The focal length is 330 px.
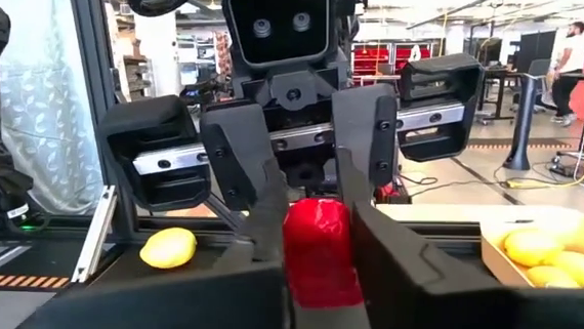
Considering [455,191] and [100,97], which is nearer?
[100,97]

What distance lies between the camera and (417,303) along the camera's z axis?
0.196ft

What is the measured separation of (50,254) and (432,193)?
2861mm

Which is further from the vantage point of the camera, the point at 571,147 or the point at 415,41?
the point at 415,41

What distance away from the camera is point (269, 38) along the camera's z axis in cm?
15.4

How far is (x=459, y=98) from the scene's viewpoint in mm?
168

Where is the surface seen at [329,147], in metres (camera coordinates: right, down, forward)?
(0.020, -0.009, 0.172)

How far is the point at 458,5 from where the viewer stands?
413.4cm

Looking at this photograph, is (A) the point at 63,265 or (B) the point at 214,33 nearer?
(A) the point at 63,265

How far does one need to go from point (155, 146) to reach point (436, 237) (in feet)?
1.61

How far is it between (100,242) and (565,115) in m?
4.95

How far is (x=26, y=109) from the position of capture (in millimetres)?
2266

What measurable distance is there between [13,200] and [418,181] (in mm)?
3053

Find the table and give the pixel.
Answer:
[497,73]

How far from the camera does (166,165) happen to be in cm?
16.8

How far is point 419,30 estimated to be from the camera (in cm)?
427.5

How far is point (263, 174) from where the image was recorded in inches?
5.93

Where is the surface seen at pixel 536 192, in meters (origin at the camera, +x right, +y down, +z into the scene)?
(2.155, 0.244, 2.861)
